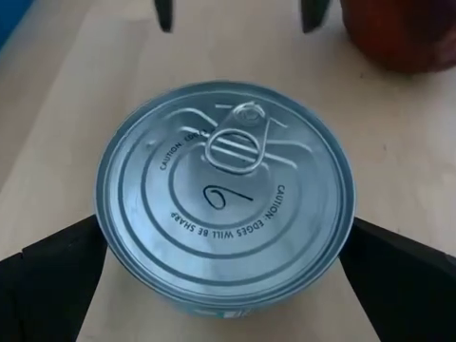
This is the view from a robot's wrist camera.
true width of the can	2.8 inches
